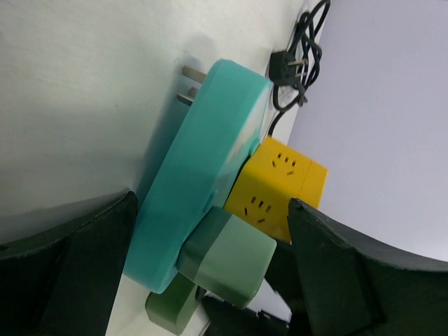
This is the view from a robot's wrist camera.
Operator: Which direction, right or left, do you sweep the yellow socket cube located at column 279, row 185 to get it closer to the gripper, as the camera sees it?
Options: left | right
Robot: left
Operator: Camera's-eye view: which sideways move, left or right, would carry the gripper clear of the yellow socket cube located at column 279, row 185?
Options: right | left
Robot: left
